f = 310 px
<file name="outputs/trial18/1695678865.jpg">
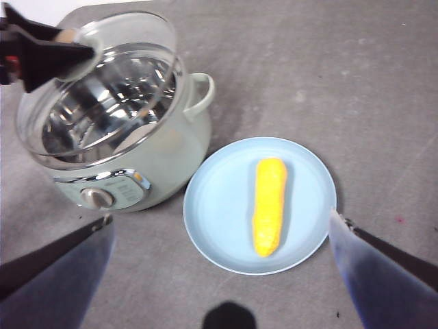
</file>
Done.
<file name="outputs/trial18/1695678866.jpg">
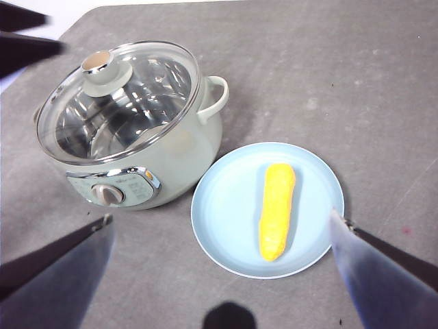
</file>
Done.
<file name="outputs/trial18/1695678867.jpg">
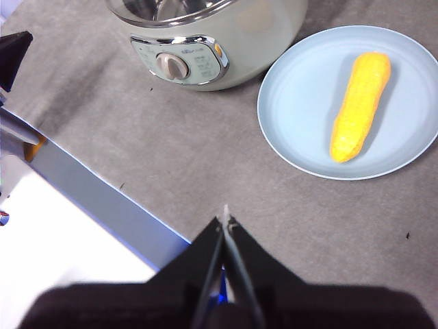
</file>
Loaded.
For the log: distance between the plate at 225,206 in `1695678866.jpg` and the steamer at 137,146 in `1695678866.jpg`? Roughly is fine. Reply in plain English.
The straight-line distance between the plate at 225,206 in `1695678866.jpg` and the steamer at 137,146 in `1695678866.jpg` is 15 centimetres.

